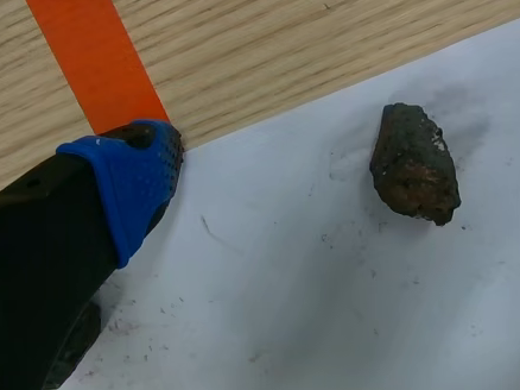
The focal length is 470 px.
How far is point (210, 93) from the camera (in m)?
0.120
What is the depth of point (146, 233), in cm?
10.4
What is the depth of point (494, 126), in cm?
12.0
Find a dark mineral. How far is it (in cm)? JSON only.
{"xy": [413, 164], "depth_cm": 10.4}
